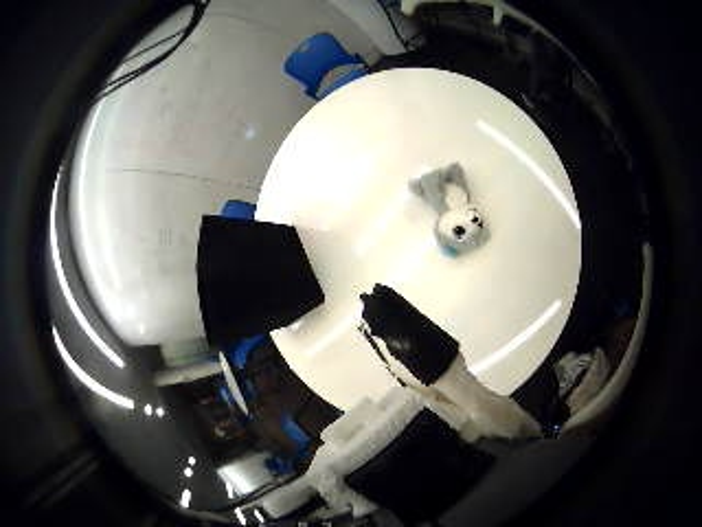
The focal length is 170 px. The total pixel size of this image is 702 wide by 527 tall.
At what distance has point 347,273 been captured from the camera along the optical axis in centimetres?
39.8

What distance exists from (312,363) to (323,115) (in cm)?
84.5

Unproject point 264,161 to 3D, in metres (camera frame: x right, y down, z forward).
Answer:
(-0.917, -1.067, 1.503)

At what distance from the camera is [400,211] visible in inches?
12.40

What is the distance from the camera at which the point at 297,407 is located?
1938 millimetres

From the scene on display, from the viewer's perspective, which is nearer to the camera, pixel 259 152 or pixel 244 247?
pixel 244 247

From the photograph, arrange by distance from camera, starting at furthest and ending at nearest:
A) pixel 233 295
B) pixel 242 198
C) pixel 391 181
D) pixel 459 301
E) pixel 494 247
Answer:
pixel 242 198
pixel 391 181
pixel 233 295
pixel 459 301
pixel 494 247

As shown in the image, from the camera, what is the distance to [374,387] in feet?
1.142

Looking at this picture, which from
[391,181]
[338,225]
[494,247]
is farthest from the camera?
[338,225]

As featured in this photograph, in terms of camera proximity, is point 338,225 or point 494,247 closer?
point 494,247

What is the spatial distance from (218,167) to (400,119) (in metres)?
1.802

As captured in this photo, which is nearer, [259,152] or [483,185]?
[483,185]

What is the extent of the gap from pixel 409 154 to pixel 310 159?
0.336 meters

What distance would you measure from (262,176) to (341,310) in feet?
6.196

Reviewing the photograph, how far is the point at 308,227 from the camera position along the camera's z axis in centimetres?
48.9

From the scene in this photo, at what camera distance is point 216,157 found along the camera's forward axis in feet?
3.717

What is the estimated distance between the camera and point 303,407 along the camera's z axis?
1.435 metres

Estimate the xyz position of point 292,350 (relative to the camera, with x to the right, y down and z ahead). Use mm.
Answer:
(-210, 341, 553)

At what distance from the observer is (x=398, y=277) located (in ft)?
1.050

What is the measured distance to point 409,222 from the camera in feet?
0.998

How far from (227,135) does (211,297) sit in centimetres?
170.6

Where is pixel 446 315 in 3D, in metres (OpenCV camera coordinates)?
(0.176, 0.100, 0.261)

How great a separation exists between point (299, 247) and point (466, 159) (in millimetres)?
468
